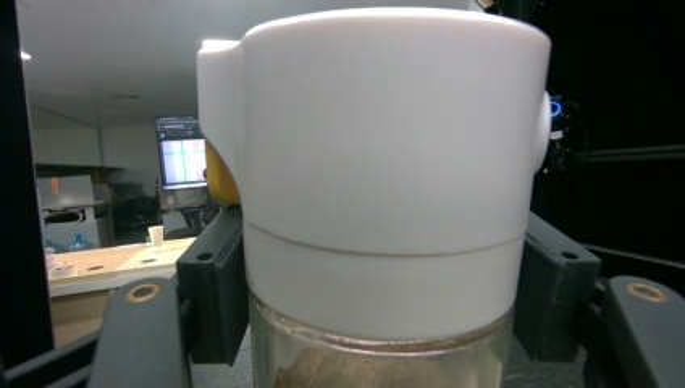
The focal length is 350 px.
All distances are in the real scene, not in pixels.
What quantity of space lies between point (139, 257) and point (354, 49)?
153.8cm

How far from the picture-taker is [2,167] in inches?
39.67

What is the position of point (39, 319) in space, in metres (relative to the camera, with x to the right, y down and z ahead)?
(-0.891, 0.366, 1.024)

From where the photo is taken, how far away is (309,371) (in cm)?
6.5

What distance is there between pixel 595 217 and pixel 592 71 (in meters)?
0.447

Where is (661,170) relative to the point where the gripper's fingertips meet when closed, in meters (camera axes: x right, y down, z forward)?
(0.831, -0.071, 0.805)

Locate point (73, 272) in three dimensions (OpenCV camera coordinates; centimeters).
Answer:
(-92.6, 26.7, 119.6)

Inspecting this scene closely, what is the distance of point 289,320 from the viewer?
66 mm

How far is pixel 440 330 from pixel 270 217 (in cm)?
3.6

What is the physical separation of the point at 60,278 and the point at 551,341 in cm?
145.5

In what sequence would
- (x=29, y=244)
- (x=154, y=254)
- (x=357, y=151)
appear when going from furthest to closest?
(x=154, y=254)
(x=29, y=244)
(x=357, y=151)

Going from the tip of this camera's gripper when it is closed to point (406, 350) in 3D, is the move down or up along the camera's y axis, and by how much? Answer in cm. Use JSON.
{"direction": "down", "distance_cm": 2.0}

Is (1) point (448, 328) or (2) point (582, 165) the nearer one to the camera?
(1) point (448, 328)

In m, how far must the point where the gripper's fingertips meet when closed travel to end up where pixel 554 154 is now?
1.246

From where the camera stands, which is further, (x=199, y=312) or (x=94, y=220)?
(x=94, y=220)

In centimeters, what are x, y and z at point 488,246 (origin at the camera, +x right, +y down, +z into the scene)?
(2.6, 0.9, 6.2)

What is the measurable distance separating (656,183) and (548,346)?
1.173 metres

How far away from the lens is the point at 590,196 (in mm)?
1103

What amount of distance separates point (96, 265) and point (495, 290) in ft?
5.028

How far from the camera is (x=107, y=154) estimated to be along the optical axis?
4124 millimetres

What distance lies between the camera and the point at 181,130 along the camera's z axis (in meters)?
3.459

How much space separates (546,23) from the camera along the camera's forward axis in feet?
3.782

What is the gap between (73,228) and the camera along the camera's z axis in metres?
3.231

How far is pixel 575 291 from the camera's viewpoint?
7.1cm

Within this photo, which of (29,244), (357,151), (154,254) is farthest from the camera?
(154,254)

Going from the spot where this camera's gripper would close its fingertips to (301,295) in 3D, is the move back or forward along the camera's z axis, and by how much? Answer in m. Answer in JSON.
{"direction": "back", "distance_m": 0.050}

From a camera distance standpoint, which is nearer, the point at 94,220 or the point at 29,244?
the point at 29,244
